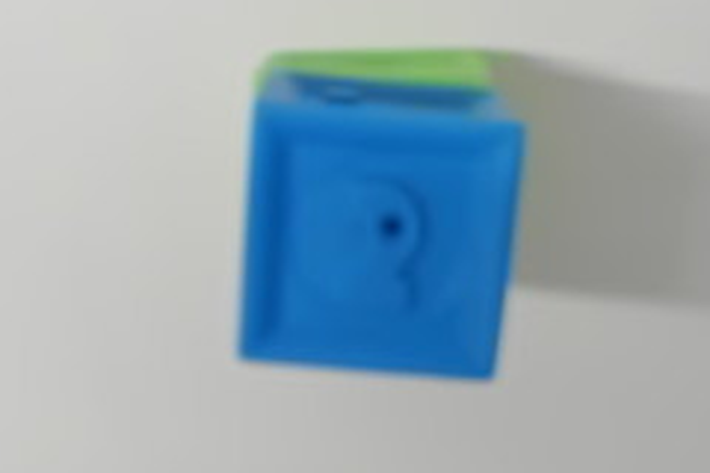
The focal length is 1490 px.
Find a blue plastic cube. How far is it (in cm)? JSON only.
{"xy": [383, 184], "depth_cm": 29.2}
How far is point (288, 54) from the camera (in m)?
0.380
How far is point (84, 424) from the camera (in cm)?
41.1
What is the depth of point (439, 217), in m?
0.294
